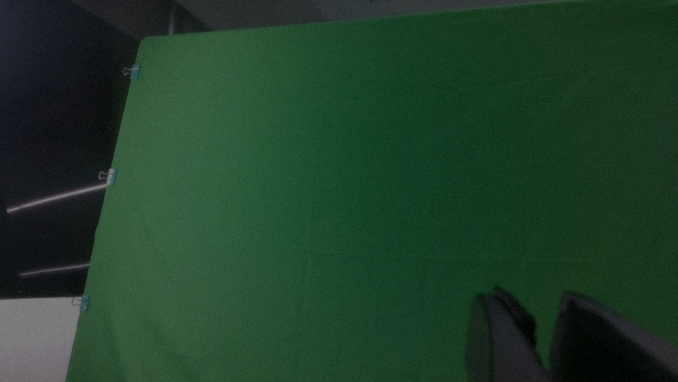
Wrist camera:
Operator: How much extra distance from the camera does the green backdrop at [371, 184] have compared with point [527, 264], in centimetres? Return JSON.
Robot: {"estimate_cm": 10}
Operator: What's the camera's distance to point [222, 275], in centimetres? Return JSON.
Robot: {"estimate_cm": 70}
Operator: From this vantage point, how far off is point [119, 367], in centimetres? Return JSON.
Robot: {"estimate_cm": 73}
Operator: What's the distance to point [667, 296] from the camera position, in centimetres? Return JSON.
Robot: {"estimate_cm": 49}
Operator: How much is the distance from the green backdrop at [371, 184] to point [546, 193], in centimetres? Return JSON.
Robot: {"estimate_cm": 21}
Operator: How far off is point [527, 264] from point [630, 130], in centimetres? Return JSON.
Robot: {"estimate_cm": 18}
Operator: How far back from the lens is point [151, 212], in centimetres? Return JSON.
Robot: {"estimate_cm": 77}
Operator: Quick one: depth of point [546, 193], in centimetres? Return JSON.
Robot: {"estimate_cm": 56}
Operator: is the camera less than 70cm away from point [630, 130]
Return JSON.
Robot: {"estimate": true}
